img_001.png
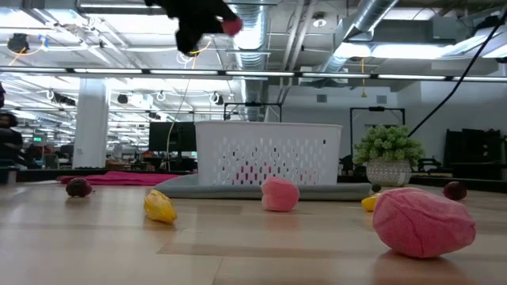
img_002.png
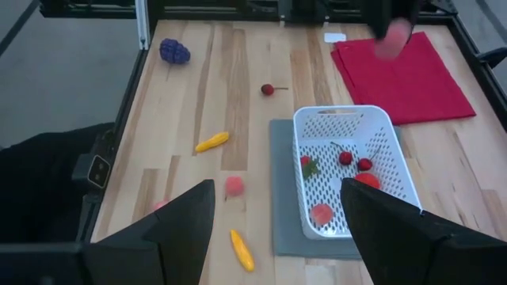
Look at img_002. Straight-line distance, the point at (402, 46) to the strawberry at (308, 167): 22.3 centimetres.
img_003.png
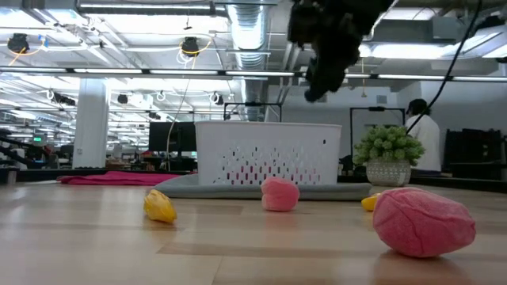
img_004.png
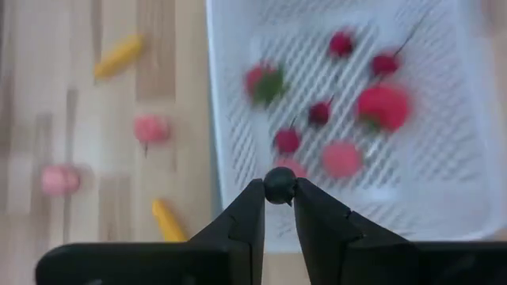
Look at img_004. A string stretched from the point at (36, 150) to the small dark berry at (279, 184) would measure 32.2 centimetres.
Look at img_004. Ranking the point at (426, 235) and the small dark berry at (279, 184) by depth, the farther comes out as the point at (426, 235).
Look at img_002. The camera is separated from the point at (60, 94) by 156.4 centimetres.
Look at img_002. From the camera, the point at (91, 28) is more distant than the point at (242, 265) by 151.3 centimetres.
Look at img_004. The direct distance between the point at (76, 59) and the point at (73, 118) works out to 6.9 centimetres.
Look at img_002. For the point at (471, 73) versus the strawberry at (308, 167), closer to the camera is the strawberry at (308, 167).
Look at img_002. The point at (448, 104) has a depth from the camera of 51.1 centimetres.
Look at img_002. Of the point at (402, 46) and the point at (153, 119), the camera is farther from the point at (153, 119).
